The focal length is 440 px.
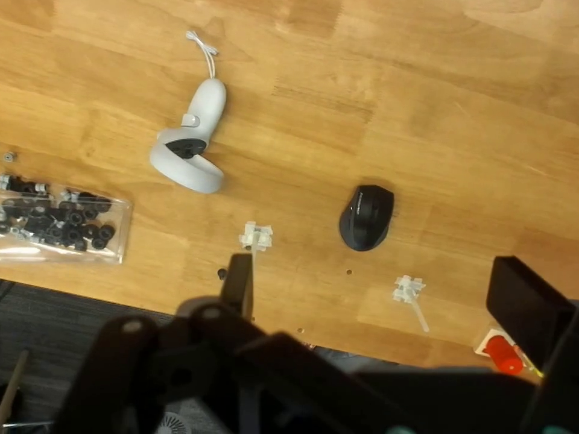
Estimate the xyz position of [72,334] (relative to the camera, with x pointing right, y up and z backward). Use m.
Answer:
(-0.819, -0.446, -1.662)

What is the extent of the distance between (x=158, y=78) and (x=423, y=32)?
1.078 ft

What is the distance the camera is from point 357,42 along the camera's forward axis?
21.21 inches

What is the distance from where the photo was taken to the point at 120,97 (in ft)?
1.825

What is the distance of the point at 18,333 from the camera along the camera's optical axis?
1.657 meters

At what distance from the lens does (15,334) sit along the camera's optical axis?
165.9 centimetres

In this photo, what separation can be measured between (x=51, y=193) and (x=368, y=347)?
540 millimetres

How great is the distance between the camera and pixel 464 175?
0.617 metres

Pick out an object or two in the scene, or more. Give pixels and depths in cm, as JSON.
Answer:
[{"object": "mouse", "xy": [367, 218], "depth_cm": 61.5}, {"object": "white controller", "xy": [204, 121], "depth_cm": 54.4}]

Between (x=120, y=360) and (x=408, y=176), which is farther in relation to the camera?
(x=408, y=176)

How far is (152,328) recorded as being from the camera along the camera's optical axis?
0.352ft

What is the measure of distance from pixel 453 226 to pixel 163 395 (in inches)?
23.75

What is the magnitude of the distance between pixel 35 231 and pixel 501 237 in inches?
26.25

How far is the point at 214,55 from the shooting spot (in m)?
0.539

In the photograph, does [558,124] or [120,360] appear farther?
[558,124]

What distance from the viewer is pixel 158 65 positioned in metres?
0.542

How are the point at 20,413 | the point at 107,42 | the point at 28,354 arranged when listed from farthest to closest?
the point at 20,413, the point at 28,354, the point at 107,42

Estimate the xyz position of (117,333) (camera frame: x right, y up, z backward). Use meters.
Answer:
(-0.040, -0.027, -0.103)
